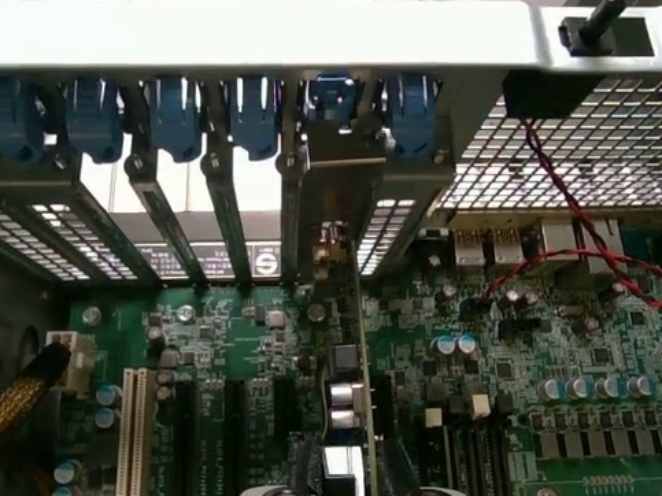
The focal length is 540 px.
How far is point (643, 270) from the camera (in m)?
0.259
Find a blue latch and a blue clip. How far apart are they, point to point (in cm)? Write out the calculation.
Blue latch: at (174, 125), depth: about 13.3 cm
Blue clip: at (95, 132), depth: about 13.3 cm
Difference in the image plane: about 2.0 cm
Depth difference = 13.3 - 13.3 = 0.0 cm
Total distance = sqrt(difference in the image plane^2 + depth difference^2) = sqrt(2.0^2 + 0.0^2) = 2.0 cm
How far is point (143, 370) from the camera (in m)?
0.220
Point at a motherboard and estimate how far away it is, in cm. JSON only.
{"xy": [553, 392], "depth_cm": 22.9}
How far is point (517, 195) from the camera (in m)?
0.214
